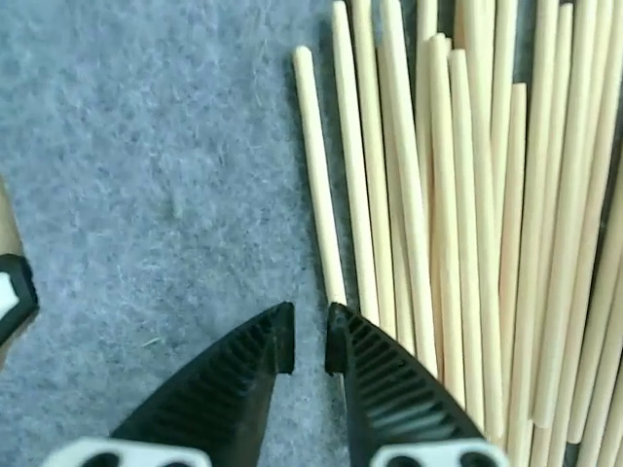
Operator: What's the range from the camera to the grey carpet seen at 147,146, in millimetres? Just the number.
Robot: 133
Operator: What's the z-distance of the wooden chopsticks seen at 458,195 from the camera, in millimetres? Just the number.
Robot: 139
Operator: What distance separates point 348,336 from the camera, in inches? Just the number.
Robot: 4.3
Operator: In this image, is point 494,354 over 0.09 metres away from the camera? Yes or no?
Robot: Yes
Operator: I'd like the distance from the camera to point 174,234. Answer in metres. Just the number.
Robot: 0.136
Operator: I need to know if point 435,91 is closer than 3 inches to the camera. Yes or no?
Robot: No
